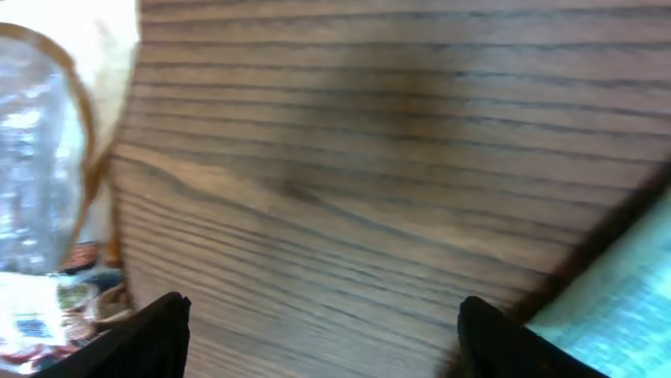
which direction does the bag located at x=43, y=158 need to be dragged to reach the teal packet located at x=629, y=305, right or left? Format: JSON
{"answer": "right"}
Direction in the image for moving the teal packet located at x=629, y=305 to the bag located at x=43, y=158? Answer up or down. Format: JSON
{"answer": "up"}
